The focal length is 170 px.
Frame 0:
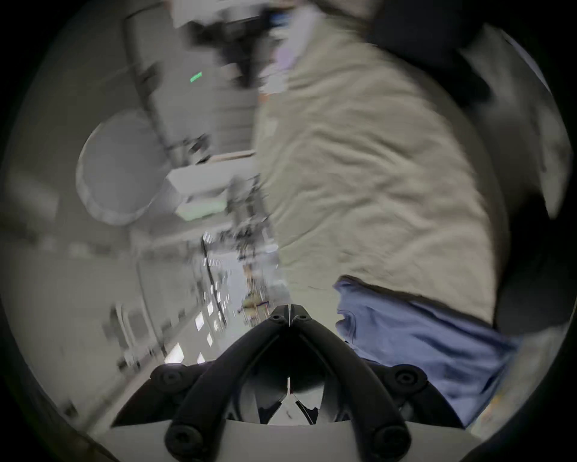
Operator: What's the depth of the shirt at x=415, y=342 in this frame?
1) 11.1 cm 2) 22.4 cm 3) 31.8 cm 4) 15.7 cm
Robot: 2
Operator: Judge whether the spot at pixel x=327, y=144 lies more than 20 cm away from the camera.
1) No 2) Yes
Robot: 2
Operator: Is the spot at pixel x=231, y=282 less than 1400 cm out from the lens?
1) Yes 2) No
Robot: 1
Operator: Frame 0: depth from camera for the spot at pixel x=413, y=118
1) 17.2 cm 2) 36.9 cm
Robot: 1
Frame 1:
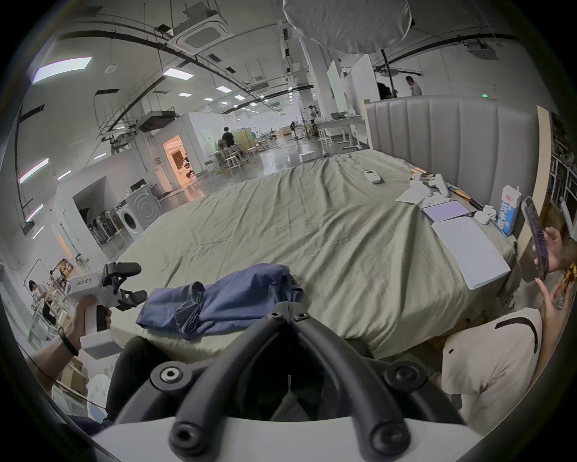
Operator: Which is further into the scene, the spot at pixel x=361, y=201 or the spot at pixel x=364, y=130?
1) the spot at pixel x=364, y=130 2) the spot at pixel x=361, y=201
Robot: 1
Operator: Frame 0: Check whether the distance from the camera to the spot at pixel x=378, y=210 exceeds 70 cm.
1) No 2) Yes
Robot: 1
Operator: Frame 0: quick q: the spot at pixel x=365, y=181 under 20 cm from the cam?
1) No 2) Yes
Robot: 1
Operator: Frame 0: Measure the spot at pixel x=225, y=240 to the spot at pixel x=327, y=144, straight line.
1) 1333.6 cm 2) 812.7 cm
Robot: 2
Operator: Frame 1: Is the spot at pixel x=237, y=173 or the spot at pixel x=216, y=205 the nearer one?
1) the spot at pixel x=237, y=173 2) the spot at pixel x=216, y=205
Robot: 2
